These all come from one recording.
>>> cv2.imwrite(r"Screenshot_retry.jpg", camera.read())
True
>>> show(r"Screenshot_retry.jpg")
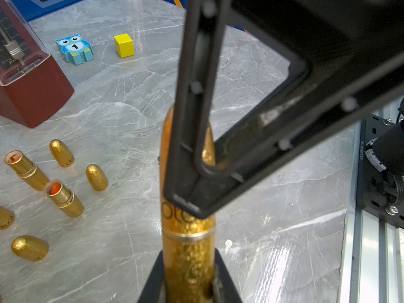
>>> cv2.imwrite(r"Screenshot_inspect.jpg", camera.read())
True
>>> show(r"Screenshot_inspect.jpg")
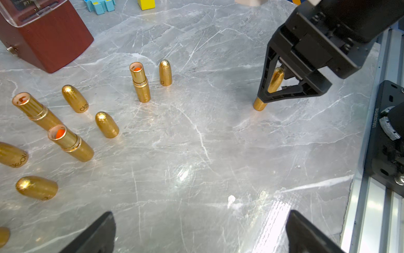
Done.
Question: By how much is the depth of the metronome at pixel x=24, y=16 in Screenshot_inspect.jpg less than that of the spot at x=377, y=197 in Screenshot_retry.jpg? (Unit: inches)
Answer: 2.9 in.

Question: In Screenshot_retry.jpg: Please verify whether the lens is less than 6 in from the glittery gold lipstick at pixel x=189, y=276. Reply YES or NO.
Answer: YES.

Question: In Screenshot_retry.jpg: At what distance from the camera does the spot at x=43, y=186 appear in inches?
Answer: Approximately 9.1 in.

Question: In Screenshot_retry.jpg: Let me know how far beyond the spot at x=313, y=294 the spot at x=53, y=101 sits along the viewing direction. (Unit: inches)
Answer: Approximately 2.6 in.

